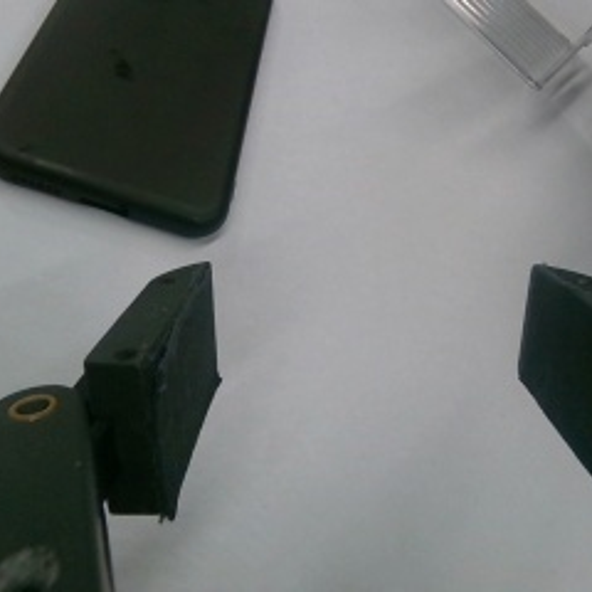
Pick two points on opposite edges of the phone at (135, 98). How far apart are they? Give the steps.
Physical size: about 7.8 cm
Endpoints: (13, 73), (245, 121)
Size in pixels = sqrt((245 - 13)^2 + (121 - 73)^2) = 237 px
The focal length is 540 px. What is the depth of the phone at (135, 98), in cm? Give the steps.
Distance from the camera = focal length * physical size / size in pixels = 540 * 7.8 / 237 = 17.8 cm
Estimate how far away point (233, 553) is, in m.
0.142
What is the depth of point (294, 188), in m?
0.212
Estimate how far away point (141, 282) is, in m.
0.166
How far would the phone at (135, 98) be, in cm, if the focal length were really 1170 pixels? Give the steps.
Distance from the camera = focal length * physical size / size in pixels = 1170 * 7.8 / 237 = 38.5 cm
